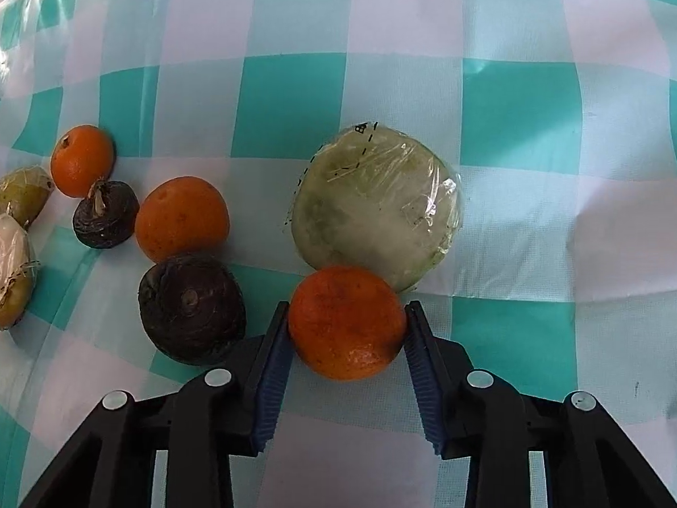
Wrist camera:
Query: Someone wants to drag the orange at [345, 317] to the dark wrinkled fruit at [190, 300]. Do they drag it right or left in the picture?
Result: Left.
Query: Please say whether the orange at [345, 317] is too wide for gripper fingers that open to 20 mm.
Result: Yes.
